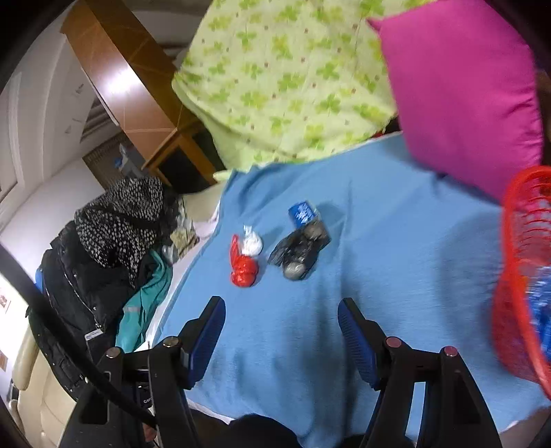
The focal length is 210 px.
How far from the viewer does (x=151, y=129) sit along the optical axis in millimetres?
923

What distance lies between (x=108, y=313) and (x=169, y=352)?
725 millimetres

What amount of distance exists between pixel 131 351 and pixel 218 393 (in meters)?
0.458

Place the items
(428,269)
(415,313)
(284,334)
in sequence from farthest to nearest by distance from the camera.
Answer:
1. (284,334)
2. (428,269)
3. (415,313)

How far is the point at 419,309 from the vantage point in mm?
215

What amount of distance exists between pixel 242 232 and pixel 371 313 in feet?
1.544

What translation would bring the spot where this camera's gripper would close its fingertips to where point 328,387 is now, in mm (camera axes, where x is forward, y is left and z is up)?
(82, -59, -140)

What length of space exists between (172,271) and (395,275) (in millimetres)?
767

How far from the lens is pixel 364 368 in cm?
7.2

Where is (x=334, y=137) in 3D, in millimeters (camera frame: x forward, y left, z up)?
(773, -227, 434)

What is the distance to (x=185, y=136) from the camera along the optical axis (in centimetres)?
95.0

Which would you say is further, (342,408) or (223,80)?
(223,80)

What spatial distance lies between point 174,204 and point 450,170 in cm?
112.4

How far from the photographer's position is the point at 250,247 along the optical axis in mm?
501

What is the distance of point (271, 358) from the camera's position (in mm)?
289

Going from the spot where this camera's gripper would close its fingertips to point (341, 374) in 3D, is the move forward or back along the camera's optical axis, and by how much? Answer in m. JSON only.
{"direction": "forward", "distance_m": 0.082}

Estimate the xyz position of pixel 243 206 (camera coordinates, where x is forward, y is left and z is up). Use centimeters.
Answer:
(74.3, 12.7, 12.8)

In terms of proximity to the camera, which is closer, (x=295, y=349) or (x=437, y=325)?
(x=437, y=325)

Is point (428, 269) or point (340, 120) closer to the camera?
point (428, 269)

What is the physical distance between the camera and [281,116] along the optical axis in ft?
2.803

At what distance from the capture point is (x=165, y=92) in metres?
0.845

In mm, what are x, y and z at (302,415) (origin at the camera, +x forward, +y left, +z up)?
(211, -31, -229)

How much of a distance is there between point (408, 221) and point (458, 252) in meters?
0.109

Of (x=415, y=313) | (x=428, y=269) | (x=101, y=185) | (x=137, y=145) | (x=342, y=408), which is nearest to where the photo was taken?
(x=342, y=408)

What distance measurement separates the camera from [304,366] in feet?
0.822

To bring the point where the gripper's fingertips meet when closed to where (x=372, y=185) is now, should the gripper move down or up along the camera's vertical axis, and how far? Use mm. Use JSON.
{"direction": "up", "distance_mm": 169}

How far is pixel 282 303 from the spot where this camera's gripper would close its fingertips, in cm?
23.5
